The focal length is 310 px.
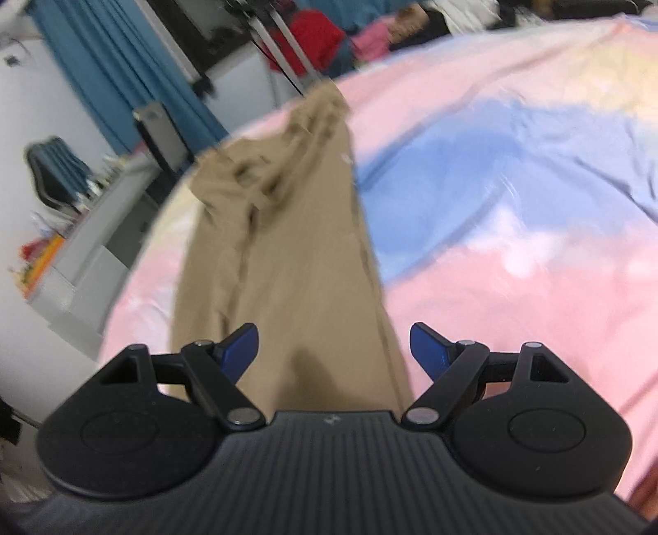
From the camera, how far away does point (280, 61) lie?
3.103 feet

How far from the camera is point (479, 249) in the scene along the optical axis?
0.212 m

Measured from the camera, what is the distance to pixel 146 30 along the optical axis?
109.5cm

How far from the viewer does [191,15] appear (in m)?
1.263

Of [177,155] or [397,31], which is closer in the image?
[397,31]

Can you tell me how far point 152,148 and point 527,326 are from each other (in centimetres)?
142.6

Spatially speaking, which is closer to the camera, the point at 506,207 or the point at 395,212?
the point at 506,207

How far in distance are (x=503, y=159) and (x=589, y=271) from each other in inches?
5.57

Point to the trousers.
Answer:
(288, 247)

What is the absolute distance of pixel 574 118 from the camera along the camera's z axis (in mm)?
246

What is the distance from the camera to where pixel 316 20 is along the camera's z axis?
0.977 metres

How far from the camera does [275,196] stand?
1.137 ft

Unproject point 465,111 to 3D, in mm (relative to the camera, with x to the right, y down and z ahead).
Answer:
(164, -181, 332)

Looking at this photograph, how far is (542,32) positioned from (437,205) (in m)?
0.543

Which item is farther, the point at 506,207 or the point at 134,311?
the point at 134,311

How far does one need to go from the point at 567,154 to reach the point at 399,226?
0.612ft

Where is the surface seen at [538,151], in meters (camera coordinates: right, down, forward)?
(0.195, -0.100, 0.235)

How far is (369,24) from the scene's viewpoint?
1.161m

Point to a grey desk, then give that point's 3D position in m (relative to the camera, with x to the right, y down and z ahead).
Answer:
[91,247], at (-1.025, -0.034, 0.987)
